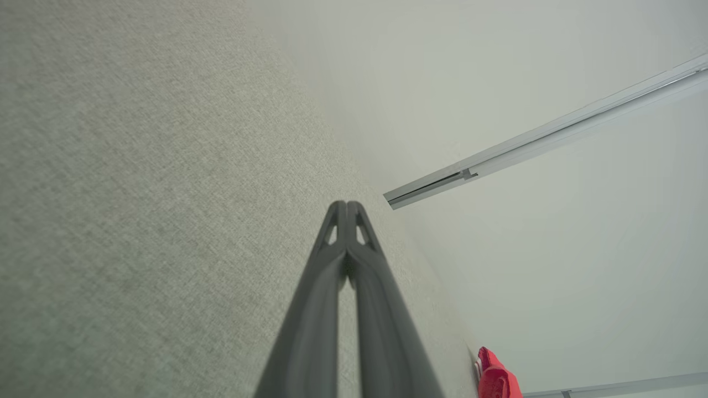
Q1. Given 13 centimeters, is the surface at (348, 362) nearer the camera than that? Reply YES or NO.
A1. NO.

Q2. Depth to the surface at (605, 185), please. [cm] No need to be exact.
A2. Roughly 67 centimeters.

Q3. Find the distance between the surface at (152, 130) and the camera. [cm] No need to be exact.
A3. Roughly 15 centimeters.

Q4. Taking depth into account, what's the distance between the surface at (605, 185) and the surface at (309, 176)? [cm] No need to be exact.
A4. Roughly 79 centimeters.

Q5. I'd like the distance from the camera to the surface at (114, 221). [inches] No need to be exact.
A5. Roughly 5 inches.

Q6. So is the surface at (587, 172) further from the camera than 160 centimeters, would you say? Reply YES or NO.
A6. NO.

